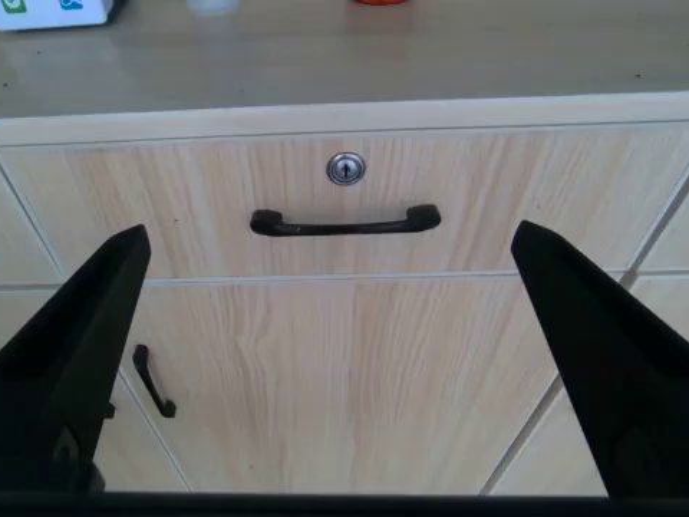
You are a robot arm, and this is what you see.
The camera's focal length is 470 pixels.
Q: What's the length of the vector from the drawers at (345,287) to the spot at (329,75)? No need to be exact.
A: About 17 cm
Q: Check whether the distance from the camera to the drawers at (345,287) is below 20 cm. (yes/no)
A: No
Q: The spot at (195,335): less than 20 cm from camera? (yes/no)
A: No
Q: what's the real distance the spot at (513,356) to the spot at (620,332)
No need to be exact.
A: About 45 cm
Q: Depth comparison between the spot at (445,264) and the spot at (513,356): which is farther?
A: The spot at (513,356)
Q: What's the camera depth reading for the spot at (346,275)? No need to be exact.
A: About 38 cm
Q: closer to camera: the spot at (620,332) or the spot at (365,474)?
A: The spot at (620,332)
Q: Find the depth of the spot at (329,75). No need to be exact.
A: About 31 cm
